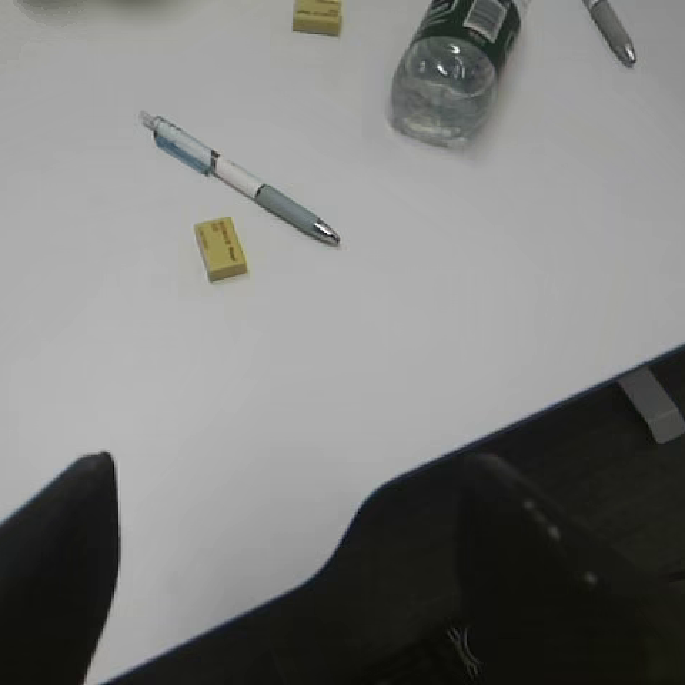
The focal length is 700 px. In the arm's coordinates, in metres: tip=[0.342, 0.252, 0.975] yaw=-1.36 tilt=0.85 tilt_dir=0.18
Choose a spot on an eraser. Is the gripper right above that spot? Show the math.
Eraser: at (223, 250)
Going straight down, the gripper lands at: (255, 615)
Error right in the image ≈ -0.021 m
Error up in the image ≈ 0.180 m
Image right, in the arm's axes = (cos(yaw), sin(yaw)) = (cos(-1.36), sin(-1.36)) = (0.209, -0.978)
Image up, in the arm's axes = (-sin(yaw), cos(yaw)) = (0.978, 0.209)
Move = error right × image right + error up × image up = -0.021 × (0.209, -0.978) + 0.180 × (0.978, 0.209) = (0.172, 0.058) m
New position = tip + move = (0.342, 0.252) + (0.172, 0.058) = (0.514, 0.310) m
Length of the move = √(0.172² + 0.058²) = 0.182 m
Lined up (within 0.02 m)? 0.182 ≥ 0.02, so no
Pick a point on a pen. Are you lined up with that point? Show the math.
Pen: at (243, 180)
Going straight down, the gripper lands at: (255, 615)
Error right in the image ≈ -0.012 m
Error up in the image ≈ 0.231 m
Image right, in the arm's axes = (cos(yaw), sin(yaw)) = (cos(-1.36), sin(-1.36)) = (0.209, -0.978)
Image up, in the arm's axes = (-sin(yaw), cos(yaw)) = (0.978, 0.209)
Move = error right × image right + error up × image up = -0.012 × (0.209, -0.978) + 0.231 × (0.978, 0.209) = (0.223, 0.060) m
New position = tip + move = (0.342, 0.252) + (0.223, 0.060) = (0.565, 0.312) m
Length of the move = √(0.223² + 0.060²) = 0.231 m
Lined up (within 0.02 m)? 0.231 ≥ 0.02, so no
